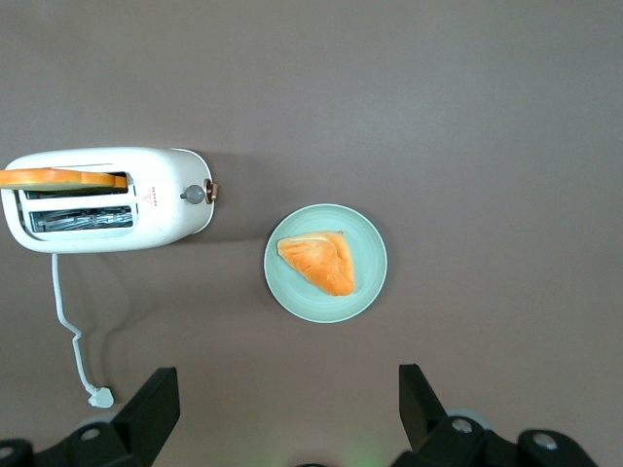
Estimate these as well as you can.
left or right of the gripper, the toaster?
left
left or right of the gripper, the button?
left
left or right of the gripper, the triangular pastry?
right
